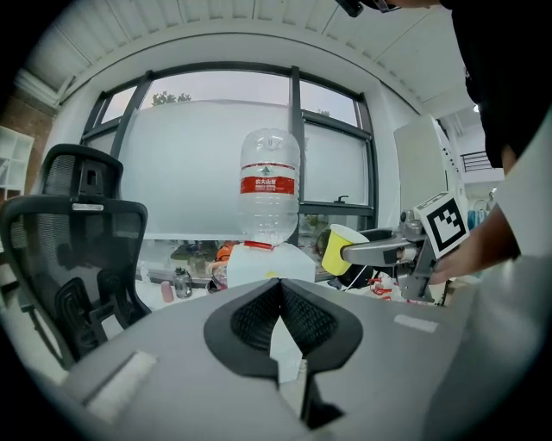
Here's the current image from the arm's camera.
What's the range from the camera to the dispenser at (258, 263)? Roughly is fine.
374 mm
Which of the two, pixel (375, 251) or the cup at (337, 251), is further from the camera?
the cup at (337, 251)
How far from the cup at (337, 251) is the dispenser at (258, 263)? Roughly is fine.
250 mm
how far away is pixel (169, 158) from pixel (286, 202)
Roughly is fine.
1022 mm
Let me check the distance from pixel (323, 129) to pixel (300, 175). Roughly is fine.
536 mm
What is the distance between the camera and pixel (169, 158)? Roughly is fine.
783 mm
How far back from the lens is pixel (174, 260)? Roughly is fine.
892 mm
